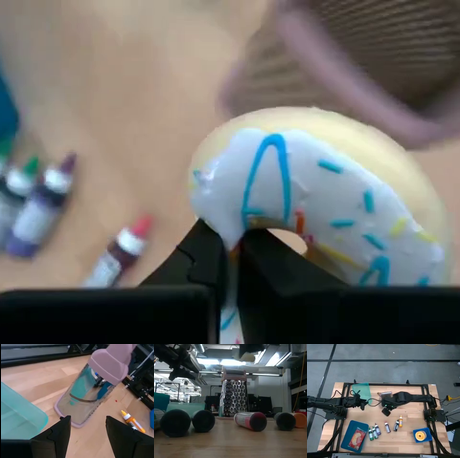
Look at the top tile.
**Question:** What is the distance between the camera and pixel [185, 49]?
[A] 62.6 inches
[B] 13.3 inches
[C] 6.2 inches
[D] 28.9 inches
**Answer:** B

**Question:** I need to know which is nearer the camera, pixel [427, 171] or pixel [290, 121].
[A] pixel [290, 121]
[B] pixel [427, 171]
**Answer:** A

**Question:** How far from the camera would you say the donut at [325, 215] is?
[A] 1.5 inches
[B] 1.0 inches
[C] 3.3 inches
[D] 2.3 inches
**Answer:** C

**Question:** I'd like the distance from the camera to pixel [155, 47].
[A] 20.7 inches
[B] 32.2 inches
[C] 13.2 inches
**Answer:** C

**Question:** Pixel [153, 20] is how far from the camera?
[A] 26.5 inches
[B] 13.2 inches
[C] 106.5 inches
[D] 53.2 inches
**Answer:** B

